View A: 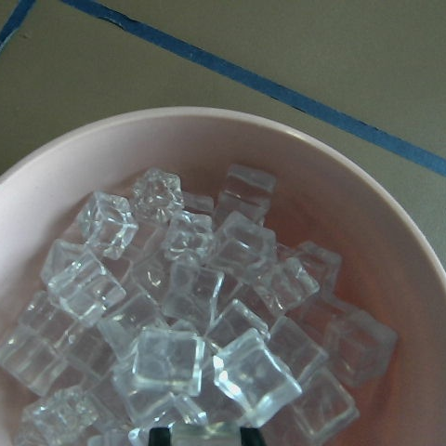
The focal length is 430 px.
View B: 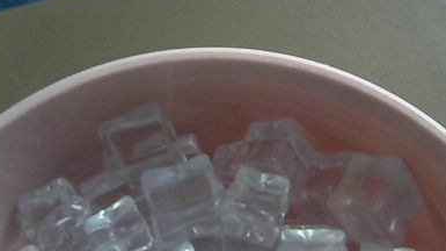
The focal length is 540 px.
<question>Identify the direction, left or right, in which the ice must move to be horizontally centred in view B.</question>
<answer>Left</answer>
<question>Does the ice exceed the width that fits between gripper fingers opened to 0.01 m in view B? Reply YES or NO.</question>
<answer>YES</answer>
